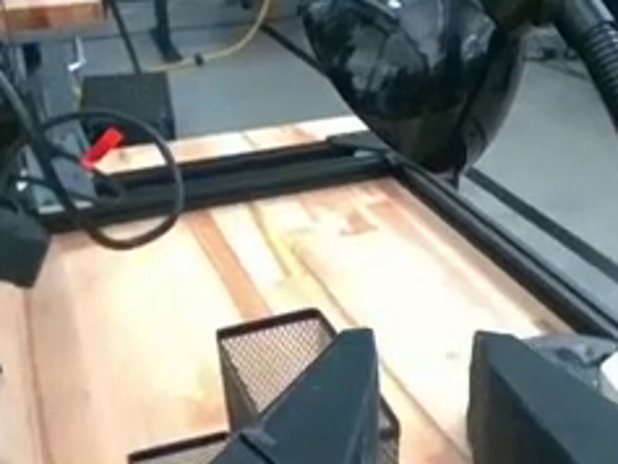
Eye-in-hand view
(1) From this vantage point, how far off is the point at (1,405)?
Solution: 52.3 centimeters, roughly.
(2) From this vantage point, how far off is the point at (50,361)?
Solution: 56.4 centimeters, roughly.
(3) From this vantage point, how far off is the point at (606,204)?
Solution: 266.0 centimeters, roughly.
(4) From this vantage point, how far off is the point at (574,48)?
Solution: 38.7 centimeters, roughly.
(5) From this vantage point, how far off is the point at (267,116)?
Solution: 316.7 centimeters, roughly.
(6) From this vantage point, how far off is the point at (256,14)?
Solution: 417.5 centimeters, roughly.
